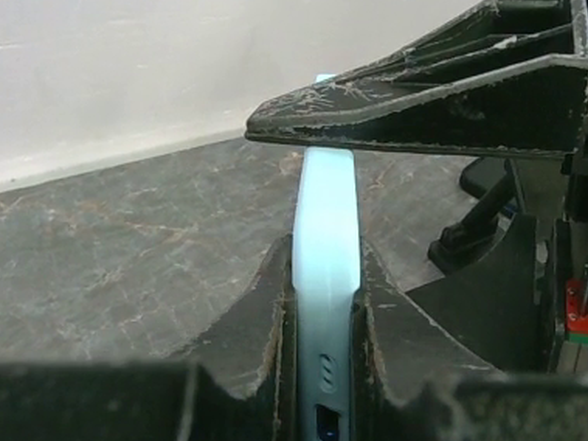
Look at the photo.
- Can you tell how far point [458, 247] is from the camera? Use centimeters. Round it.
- 45 centimeters
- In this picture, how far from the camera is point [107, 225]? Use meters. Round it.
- 0.46 meters
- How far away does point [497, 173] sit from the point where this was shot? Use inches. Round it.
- 21 inches
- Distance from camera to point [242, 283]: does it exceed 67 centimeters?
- no
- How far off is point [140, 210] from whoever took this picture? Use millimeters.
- 479 millimeters
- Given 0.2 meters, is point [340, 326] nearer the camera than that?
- yes
